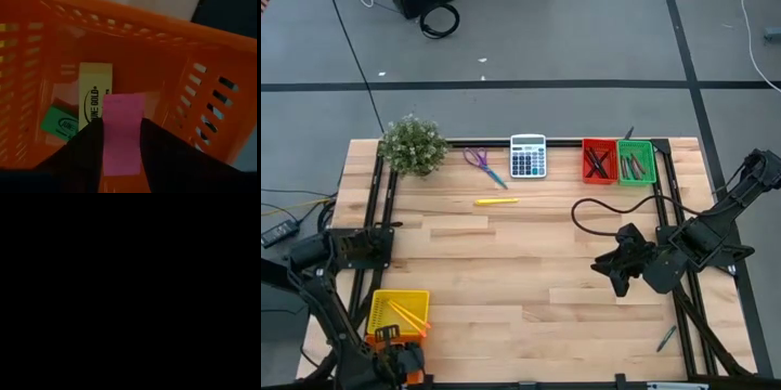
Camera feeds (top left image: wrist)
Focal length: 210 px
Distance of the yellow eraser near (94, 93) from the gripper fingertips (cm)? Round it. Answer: approx. 3cm
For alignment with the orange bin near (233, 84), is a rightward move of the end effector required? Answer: yes
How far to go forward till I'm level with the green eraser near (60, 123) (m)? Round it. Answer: approx. 0.03m
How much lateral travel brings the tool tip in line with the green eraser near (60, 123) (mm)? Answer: left by 40mm
